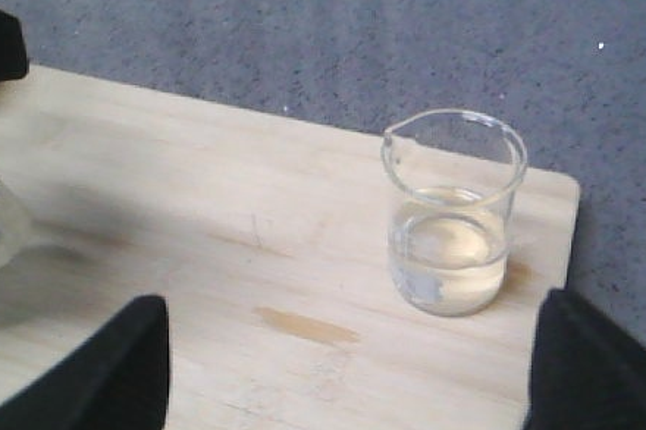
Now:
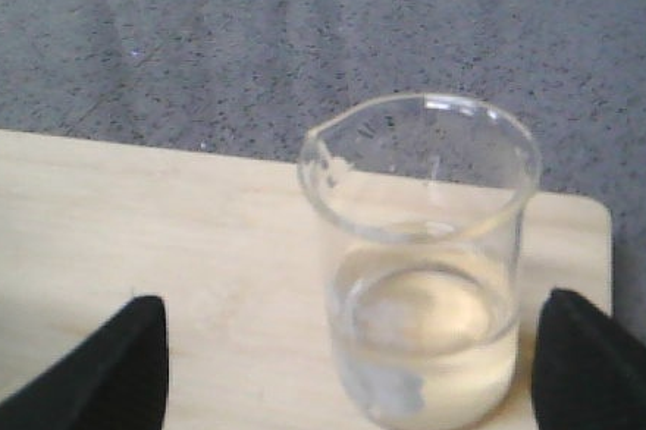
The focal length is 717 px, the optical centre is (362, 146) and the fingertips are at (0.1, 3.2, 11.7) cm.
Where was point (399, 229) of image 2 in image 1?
[438, 194]
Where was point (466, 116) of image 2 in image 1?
[486, 126]
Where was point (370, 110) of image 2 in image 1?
[427, 117]
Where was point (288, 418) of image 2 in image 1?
[359, 299]
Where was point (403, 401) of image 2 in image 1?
[431, 294]
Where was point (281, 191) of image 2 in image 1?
[350, 153]
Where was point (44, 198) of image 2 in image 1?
[181, 144]
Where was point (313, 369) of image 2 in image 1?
[374, 272]
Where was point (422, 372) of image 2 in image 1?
[443, 278]
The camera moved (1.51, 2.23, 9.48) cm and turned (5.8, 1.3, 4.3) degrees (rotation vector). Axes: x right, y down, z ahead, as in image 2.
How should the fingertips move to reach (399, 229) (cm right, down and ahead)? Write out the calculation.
Same point in image 1: (438, 194)
Lens distortion: small
With the camera's turn undone = (438, 194) rotated by (-5.8, -1.3, -4.3) degrees = (429, 262)
Disparity in y = 262 - 229 = 33 px
Pixels from centre = 262 - 146 = 116 px
Depth = (focal length · move down - pixels from centre · move ahead) / disparity = (717 · 2.23 - 116 · 9.48) / 33 = (1598.91 - 1099.68) / 33 = 499.23 / 33 = 15.1 cm
Right of the camera = (x - centre x) · depth / focal length = (399 - 362) · 15.1 / 717 = 0.8 cm
Down from the camera = (y - centre y) · depth / focal length = (229 - 146) · 15.1 / 717 = 1.7 cm
Offset = (right, down, depth) - fingertips = (0.8, 1.7, 15.1) - (0.1, 3.2, 11.7) = (0.7, -1.5, 3.4) cm
Is that point where the fingertips would close? no
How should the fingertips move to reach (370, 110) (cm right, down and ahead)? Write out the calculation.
Same point in image 1: (427, 117)
Lens distortion: small
With the camera's turn undone = (427, 117) rotated by (-5.8, -1.3, -4.3) degrees = (411, 185)
Disparity in y = 185 - 110 = 75 px
Pixels from centre = 185 - 146 = 39 px
Depth = (focal length · move down - pixels from centre · move ahead) / disparity = (717 · 2.23 - 39 · 9.48) / 75 = (1598.91 - 369.72) / 75 = 1229.19 / 75 = 16.4 cm
Right of the camera = (x - centre x) · depth / focal length = (370 - 362) · 16.4 / 717 = 0.2 cm
Down from the camera = (y - centre y) · depth / focal length = (110 - 146) · 16.4 / 717 = -0.8 cm
Offset = (right, down, depth) - fingertips = (0.2, -0.8, 16.4) - (0.1, 3.2, 11.7) = (0.1, -4.0, 4.7) cm
Is that point where the fingertips would close? no
